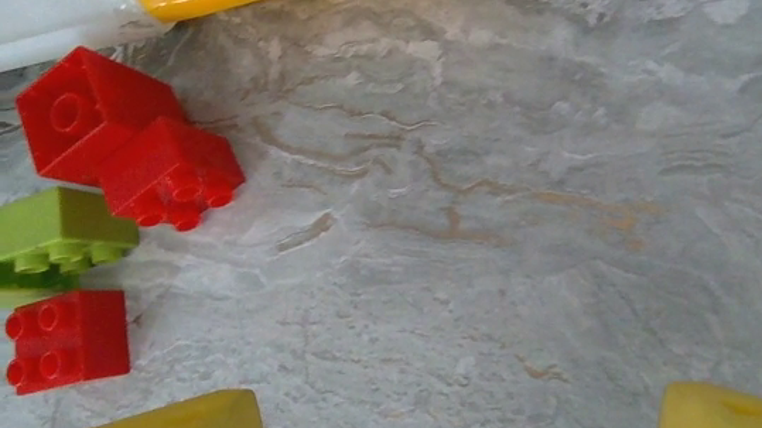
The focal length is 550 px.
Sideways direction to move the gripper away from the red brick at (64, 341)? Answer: right
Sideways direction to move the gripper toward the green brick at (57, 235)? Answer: left
